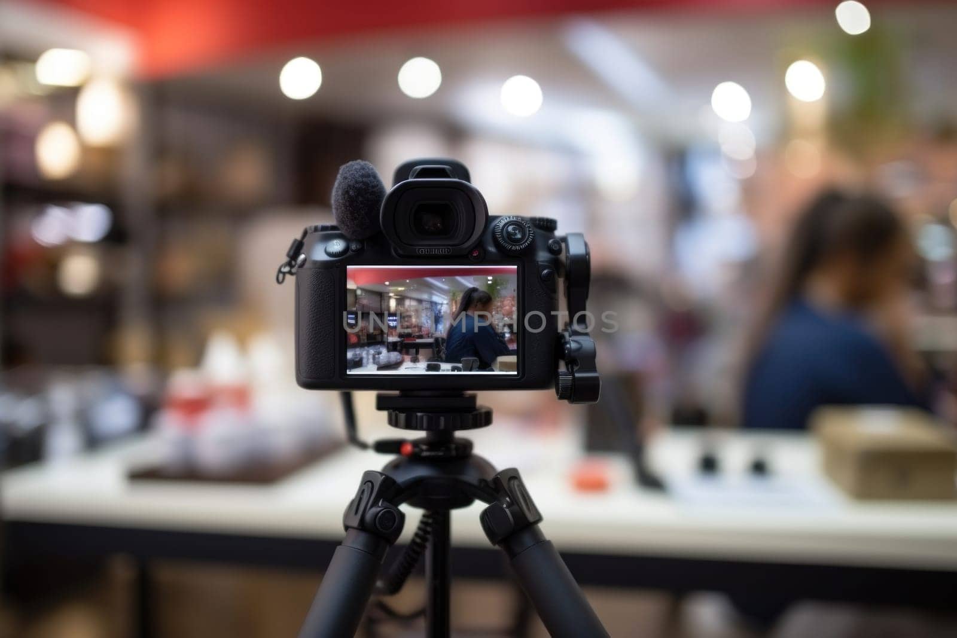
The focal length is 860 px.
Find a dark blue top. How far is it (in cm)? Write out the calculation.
Position in the image: (818, 369)
Edges: (746, 381), (891, 360)
Size in pixels = sqrt((891 - 746)**2 + (381 - 360)**2) = 147 px
True size ~ 37.1 cm
Depth = focal length * true size / size in pixels = 860 * 37.1 / 147 = 217.0 cm
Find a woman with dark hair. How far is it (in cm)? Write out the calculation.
Position in the image: (835, 317)
Edges: (799, 427), (874, 198)
Size in pixels = sqrt((874 - 799)**2 + (427 - 198)**2) = 241 px
True size ~ 62.7 cm
Depth = focal length * true size / size in pixels = 860 * 62.7 / 241 = 223.7 cm
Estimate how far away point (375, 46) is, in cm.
315.1
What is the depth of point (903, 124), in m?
3.271
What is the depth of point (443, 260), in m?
0.781
